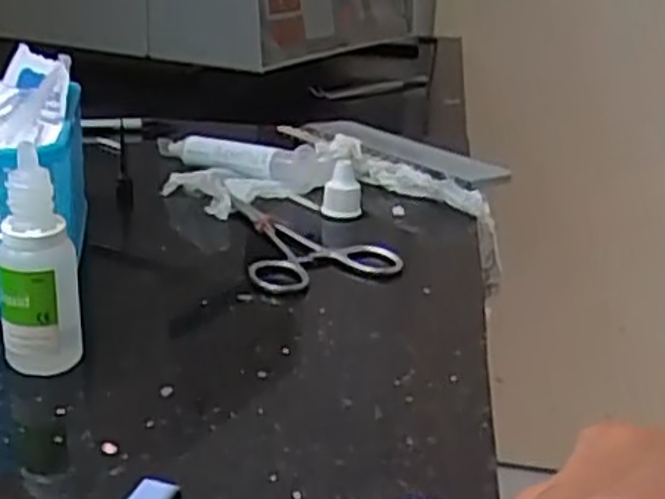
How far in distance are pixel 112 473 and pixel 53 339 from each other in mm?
59

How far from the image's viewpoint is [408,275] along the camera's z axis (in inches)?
14.51

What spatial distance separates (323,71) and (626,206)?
85.2 cm

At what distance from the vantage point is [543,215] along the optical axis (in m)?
1.46

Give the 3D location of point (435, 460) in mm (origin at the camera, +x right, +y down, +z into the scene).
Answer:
(28, 58, 246)

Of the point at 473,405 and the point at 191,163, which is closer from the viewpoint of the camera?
the point at 473,405

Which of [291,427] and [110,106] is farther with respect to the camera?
[110,106]

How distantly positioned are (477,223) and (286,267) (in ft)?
0.40

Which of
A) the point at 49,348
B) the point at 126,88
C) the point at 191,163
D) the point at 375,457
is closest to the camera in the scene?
the point at 375,457

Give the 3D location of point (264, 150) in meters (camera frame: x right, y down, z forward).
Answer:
(-0.037, -0.052, 0.470)

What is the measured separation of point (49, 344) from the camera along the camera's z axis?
27.0 cm

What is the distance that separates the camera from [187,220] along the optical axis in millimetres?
439

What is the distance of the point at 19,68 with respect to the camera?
39.1 cm

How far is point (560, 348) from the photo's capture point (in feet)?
5.03

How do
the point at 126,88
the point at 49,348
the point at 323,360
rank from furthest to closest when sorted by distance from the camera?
the point at 126,88
the point at 323,360
the point at 49,348

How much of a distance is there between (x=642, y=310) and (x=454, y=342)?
1.36 m

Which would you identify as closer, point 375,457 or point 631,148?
point 375,457

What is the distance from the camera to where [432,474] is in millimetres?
240

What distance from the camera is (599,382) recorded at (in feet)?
5.21

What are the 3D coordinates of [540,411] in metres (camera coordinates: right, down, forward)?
(0.344, 0.273, 1.516)

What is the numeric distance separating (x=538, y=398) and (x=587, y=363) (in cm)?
12.0

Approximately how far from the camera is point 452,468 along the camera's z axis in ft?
0.80

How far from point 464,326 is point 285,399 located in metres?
0.08
